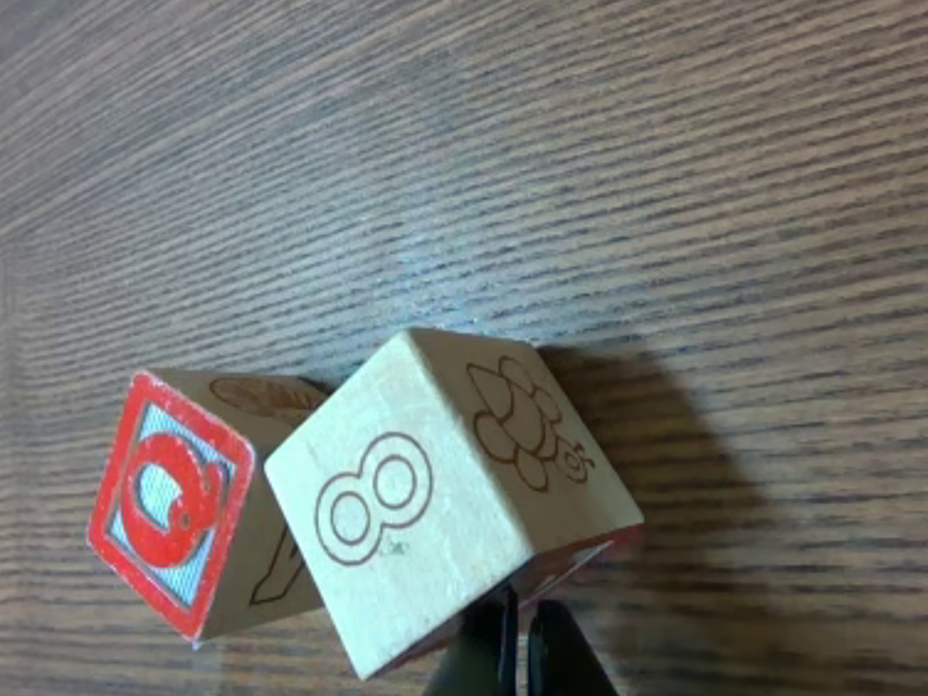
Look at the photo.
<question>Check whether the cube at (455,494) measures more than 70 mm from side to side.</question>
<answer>No.</answer>
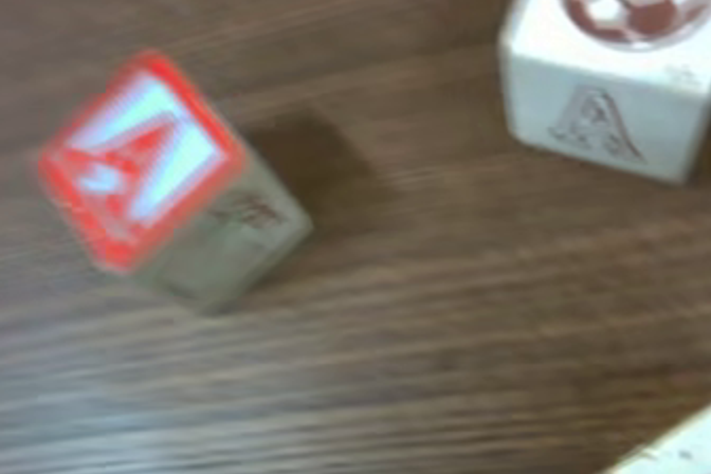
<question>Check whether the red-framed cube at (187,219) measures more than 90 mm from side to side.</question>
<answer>No.</answer>
